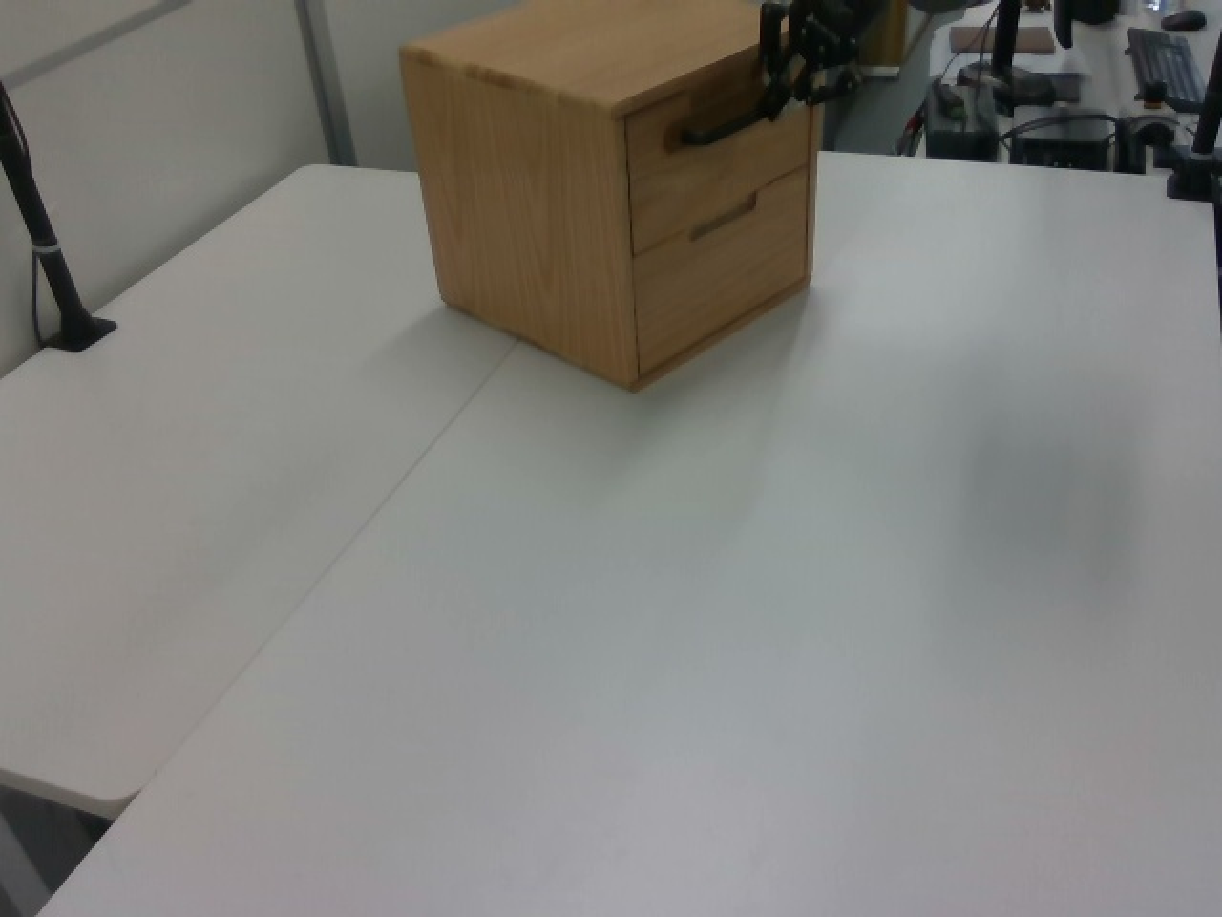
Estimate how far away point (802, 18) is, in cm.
117.0
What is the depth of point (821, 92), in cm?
119.7
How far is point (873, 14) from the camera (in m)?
1.126
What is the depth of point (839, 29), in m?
1.133
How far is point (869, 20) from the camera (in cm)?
113.2
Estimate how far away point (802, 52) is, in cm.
118.8
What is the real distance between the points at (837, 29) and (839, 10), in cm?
1.9
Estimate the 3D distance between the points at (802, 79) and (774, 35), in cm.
5.5
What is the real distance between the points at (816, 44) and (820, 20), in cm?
3.6
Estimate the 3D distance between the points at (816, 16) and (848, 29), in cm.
3.4
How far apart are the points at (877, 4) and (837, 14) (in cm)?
3.8
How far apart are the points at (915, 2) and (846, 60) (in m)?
0.183
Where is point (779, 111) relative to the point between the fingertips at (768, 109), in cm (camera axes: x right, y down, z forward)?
1.0, 0.6, -1.5
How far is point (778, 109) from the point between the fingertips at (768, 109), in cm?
2.1
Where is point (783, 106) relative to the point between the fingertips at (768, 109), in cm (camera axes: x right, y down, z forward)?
1.3, 0.2, -2.0
